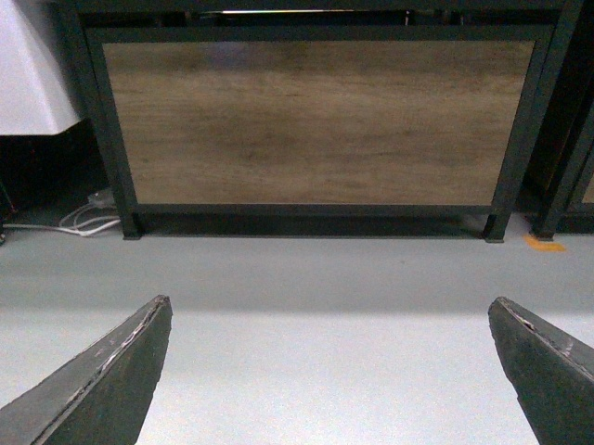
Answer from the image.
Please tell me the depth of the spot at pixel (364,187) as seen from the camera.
37.3 inches
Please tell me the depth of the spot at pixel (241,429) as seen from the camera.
23.4 inches
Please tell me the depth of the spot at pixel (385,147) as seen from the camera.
35.1 inches
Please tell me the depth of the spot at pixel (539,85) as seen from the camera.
32.2 inches
